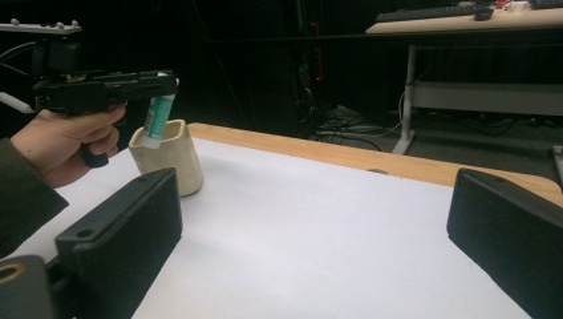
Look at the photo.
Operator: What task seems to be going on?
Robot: moving a tube into or out of a cup
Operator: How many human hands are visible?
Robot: one
Operator: Range to the spot at (353, 96)? Reply in plain English.
Robot: The distance between the lens and the spot at (353, 96) is 201.6 cm.
Operator: is the spot at (505, 130) nearer to camera compared to the spot at (329, 275)
Answer yes or no.
Robot: no
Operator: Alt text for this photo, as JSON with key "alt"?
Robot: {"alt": "A hand-held black gripper holds a green and white tube over a cream cup on a white-covered table."}
Operator: 28 cm — is the cup at (166, 156) closer than that to the camera? Answer yes or no.
Robot: no
